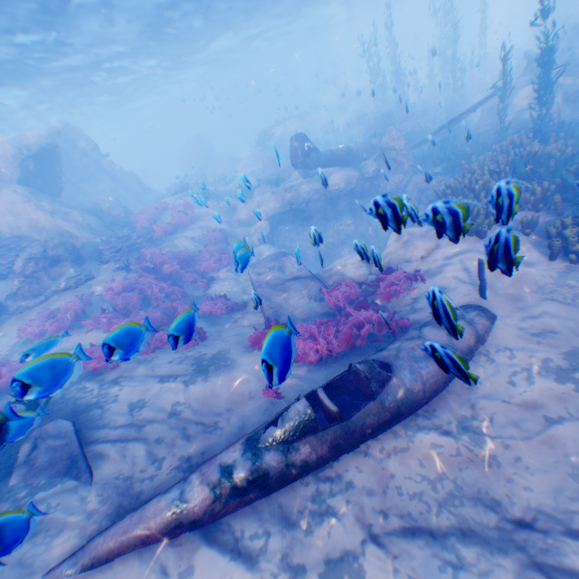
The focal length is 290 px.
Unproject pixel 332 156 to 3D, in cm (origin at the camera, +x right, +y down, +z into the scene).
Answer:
(250, -773, 1688)

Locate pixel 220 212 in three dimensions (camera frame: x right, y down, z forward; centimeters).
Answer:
(-469, -524, 1961)

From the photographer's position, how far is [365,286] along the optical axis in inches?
357

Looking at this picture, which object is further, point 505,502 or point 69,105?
point 69,105

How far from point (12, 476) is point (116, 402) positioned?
182cm

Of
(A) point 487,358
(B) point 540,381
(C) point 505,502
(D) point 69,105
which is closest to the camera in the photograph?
(C) point 505,502

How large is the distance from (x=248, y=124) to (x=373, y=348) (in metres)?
56.1

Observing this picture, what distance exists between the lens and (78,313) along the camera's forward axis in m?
10.6

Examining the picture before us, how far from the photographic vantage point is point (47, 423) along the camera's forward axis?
596 cm

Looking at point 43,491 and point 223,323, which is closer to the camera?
point 43,491

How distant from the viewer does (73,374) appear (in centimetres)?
336

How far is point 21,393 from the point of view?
3061mm

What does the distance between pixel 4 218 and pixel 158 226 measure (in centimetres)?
685

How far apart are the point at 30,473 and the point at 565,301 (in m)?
10.7

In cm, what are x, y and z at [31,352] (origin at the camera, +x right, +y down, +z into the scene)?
(-437, 106, 490)

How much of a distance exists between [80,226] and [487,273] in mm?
17380

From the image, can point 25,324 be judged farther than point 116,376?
Yes

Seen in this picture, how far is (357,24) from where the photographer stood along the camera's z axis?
5694cm

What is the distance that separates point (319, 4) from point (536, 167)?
3692 cm

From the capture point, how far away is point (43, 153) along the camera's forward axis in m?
16.8

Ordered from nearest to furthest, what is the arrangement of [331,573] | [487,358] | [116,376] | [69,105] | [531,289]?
1. [331,573]
2. [487,358]
3. [531,289]
4. [116,376]
5. [69,105]

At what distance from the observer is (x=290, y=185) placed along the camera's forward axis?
1872 centimetres

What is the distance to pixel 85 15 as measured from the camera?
53.0 feet
